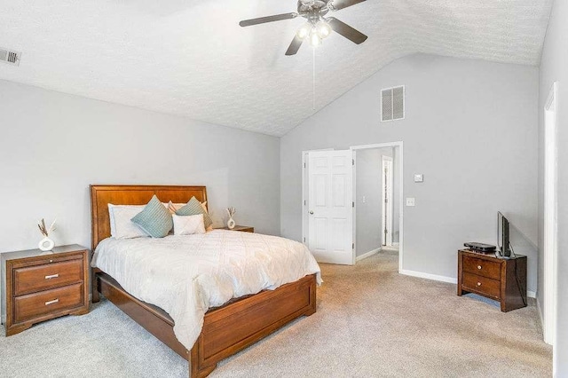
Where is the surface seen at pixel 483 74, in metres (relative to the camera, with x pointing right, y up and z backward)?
(2.69, 1.54, -4.09)

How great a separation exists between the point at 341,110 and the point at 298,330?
3.91m

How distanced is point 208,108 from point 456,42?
137 inches

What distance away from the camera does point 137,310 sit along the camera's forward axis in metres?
2.75

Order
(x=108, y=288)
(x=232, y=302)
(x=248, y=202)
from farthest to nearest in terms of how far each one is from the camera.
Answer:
(x=248, y=202) > (x=108, y=288) > (x=232, y=302)

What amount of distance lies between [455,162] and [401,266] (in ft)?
5.84

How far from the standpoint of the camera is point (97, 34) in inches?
110

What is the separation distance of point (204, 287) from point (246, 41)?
2.73 metres

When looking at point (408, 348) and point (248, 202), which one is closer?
point (408, 348)

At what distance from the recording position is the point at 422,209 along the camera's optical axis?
463 centimetres

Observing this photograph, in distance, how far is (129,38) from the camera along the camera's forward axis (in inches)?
116

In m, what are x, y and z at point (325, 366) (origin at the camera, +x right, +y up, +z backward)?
(0.31, -1.35, -2.30)

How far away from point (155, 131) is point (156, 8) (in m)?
1.99

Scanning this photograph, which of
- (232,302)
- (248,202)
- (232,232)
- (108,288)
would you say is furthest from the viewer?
(248,202)

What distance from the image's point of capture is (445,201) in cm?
443

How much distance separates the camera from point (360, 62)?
4617 mm

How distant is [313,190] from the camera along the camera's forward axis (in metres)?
5.72

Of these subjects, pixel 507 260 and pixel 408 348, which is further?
pixel 507 260

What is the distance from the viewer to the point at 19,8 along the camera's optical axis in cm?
241

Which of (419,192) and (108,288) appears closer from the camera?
(108,288)

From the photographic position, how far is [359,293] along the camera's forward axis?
3926 mm

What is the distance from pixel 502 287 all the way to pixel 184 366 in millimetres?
3357

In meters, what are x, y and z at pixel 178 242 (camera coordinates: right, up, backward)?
(-1.16, -0.59, -3.33)
